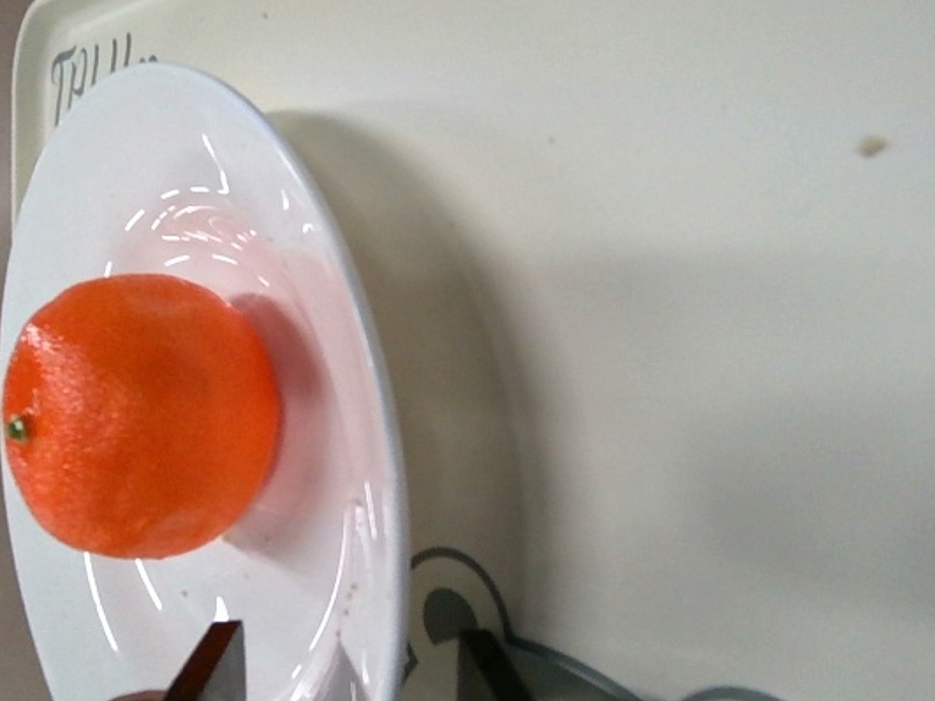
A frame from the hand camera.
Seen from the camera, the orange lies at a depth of 0.146 m.
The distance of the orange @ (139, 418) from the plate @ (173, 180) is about 0.070 m.
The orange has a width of 0.062 m.
